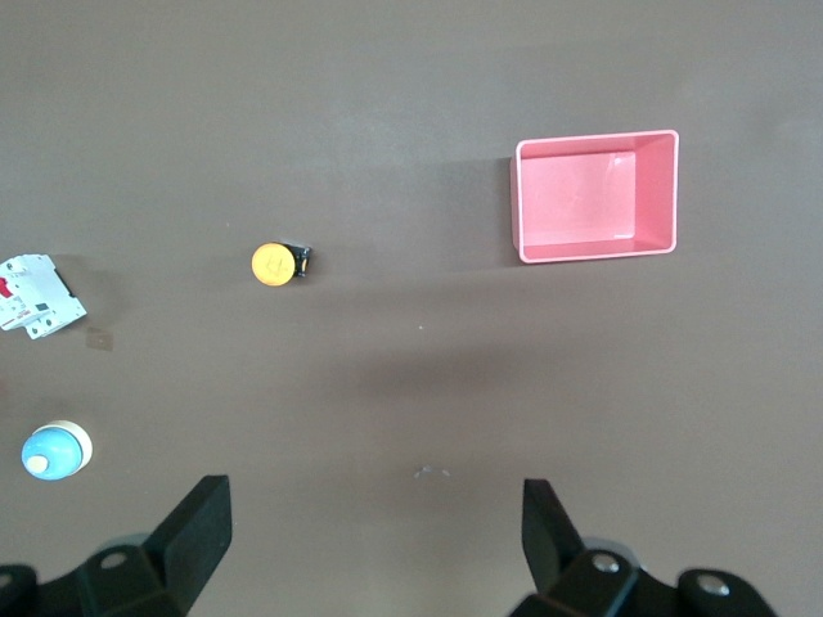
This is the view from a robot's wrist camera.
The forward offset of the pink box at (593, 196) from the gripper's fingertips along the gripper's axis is 14.4 in.
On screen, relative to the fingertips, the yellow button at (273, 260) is higher.
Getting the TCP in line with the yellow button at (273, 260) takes 4.5 in left and 2.8 in up.
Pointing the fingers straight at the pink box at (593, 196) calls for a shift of 7.8 in right and 5.4 in up.
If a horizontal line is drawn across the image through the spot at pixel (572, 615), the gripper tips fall above it.
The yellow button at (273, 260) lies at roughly 17.8 in from the camera.
